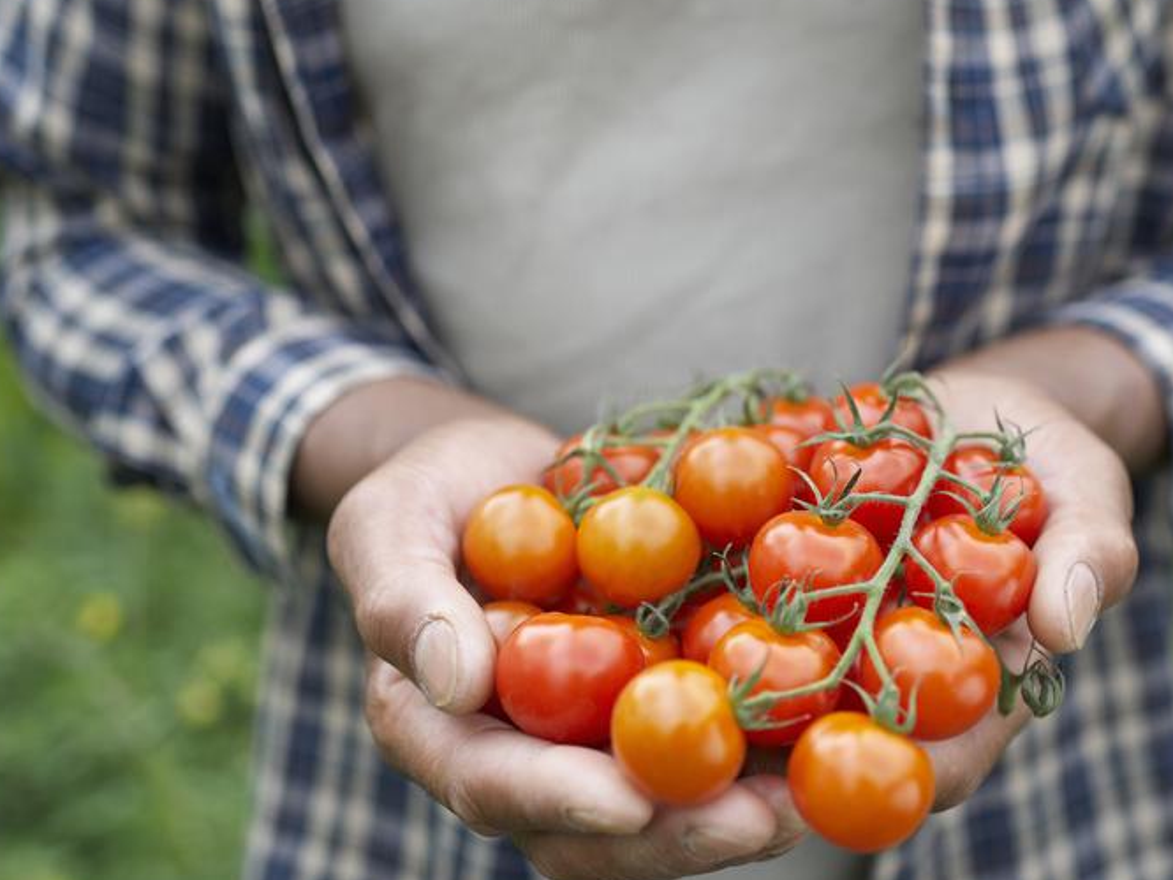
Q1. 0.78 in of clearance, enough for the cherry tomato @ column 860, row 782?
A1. no

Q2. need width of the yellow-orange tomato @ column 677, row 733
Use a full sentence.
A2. The width across the yellow-orange tomato @ column 677, row 733 works out to 1.2 in.

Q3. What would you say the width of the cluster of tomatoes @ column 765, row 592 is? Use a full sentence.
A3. The cluster of tomatoes @ column 765, row 592 is roughly 4.8 in across.

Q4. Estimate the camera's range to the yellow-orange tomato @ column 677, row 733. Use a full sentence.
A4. The yellow-orange tomato @ column 677, row 733 is at a depth of 17.9 in.

